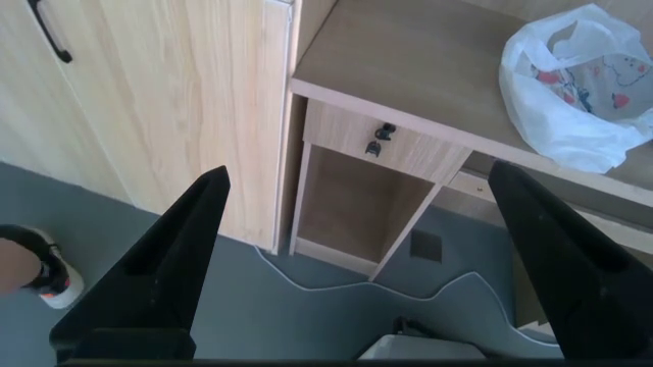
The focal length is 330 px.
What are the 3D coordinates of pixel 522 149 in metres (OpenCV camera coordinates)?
(0.317, -0.072, 0.526)

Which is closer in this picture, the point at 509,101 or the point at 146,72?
the point at 509,101

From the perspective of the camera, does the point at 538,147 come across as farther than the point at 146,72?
No

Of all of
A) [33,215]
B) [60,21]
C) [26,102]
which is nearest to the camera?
[60,21]

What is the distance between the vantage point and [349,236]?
1052mm

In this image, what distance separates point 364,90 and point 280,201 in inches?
14.71

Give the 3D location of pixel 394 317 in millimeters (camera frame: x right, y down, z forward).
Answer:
(224, 386, 1052)

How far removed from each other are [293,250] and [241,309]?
0.766 feet

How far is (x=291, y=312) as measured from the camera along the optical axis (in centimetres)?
101.7

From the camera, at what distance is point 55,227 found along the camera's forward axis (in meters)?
1.055

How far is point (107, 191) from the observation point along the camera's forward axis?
100.0 centimetres

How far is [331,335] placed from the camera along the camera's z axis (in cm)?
99.5

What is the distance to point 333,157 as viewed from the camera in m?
1.216

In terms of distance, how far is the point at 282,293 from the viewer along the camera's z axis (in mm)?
1046

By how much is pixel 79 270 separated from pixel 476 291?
1259mm

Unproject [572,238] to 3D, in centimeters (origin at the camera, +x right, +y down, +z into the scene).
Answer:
(6.9, 1.2, 9.2)

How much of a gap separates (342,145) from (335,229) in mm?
469

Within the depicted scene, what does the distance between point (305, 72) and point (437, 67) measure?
0.257 m

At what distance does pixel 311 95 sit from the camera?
548 millimetres

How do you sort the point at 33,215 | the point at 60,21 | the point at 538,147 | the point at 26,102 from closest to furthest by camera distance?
the point at 538,147, the point at 60,21, the point at 26,102, the point at 33,215

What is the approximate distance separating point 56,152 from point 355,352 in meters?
1.005

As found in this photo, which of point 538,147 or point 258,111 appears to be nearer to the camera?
point 538,147

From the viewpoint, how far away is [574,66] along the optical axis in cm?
65.4
